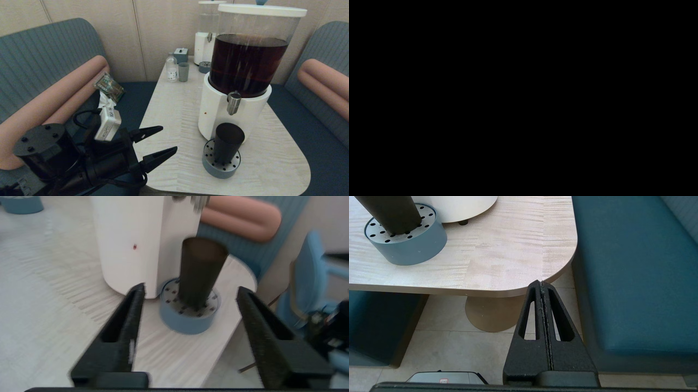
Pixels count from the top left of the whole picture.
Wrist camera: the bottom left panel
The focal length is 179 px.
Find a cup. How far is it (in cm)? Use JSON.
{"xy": [200, 271], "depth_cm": 27.8}
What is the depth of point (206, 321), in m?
0.335
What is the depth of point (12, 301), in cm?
35.0
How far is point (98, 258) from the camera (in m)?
0.497
